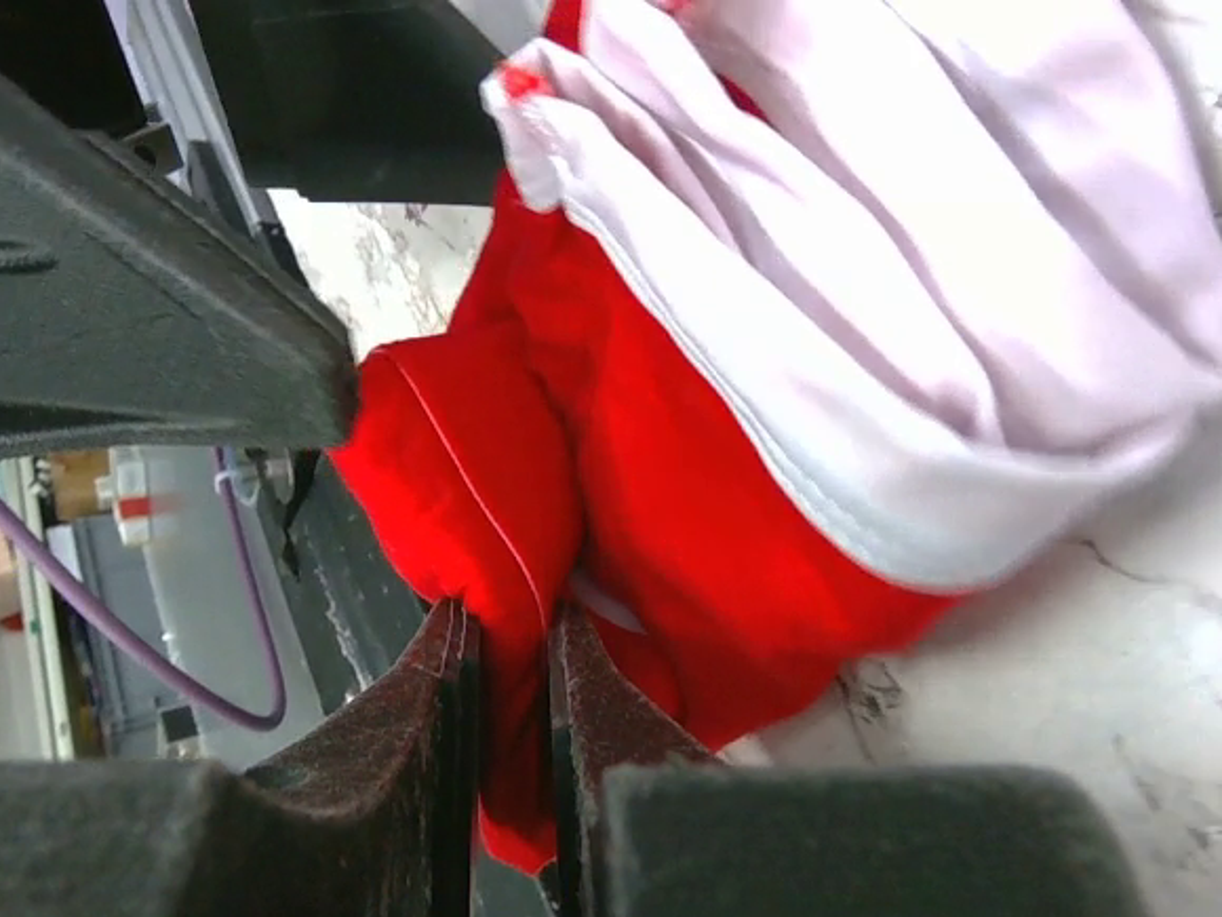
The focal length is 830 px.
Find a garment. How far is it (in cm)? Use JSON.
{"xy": [839, 300], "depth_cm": 8.8}
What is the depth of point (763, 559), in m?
0.12
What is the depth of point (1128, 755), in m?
0.09
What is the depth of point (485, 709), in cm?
12.5
